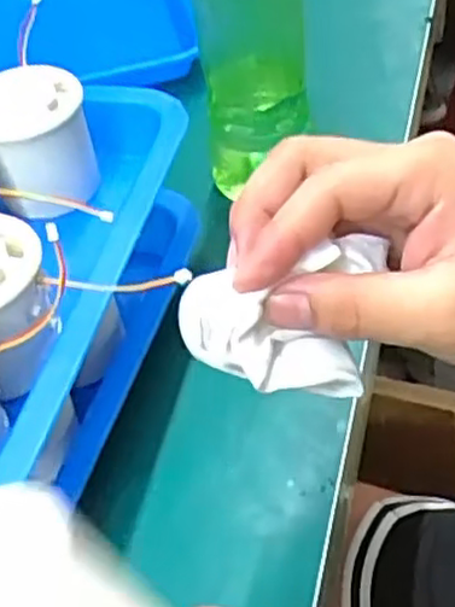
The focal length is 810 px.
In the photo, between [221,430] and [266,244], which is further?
[221,430]

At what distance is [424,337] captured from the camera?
9.89 inches

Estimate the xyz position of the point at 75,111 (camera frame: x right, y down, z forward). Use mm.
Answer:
(-72, -92, 390)

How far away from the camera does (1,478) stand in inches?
11.26

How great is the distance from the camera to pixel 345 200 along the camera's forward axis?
25.2 cm

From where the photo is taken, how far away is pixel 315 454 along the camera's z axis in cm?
38.0

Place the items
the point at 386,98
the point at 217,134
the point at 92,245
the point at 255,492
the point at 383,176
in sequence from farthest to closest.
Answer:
the point at 386,98 > the point at 217,134 > the point at 92,245 > the point at 255,492 > the point at 383,176

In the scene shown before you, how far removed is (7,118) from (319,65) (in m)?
0.37

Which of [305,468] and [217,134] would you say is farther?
[217,134]

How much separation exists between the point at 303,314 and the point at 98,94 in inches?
8.73

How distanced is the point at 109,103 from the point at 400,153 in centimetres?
21.3

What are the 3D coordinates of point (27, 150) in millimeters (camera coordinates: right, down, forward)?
(-94, -72, 385)

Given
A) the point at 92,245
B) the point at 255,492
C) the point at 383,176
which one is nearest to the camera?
the point at 383,176

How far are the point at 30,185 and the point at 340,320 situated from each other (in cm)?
20.3

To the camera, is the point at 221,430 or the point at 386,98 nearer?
the point at 221,430

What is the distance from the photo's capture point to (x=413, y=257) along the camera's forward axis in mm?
261

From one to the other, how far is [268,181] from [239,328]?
51 mm

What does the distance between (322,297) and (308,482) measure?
0.14 m

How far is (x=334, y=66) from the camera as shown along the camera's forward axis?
67.9 cm

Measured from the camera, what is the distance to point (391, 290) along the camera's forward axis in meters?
0.25

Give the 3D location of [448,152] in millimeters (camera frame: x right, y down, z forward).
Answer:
(71, -49, 256)

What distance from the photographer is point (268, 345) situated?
10.34 inches

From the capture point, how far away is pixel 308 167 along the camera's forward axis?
0.27m
